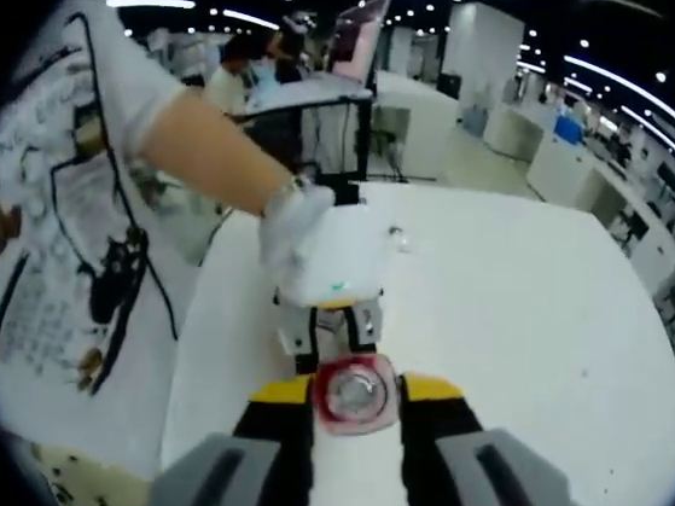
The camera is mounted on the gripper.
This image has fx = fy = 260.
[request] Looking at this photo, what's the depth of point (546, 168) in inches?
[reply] 72 inches
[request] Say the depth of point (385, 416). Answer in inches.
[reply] 4 inches
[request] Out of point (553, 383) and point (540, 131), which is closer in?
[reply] Point (553, 383)
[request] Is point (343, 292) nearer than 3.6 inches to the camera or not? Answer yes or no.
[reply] No
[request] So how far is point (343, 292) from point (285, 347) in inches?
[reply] 4 inches
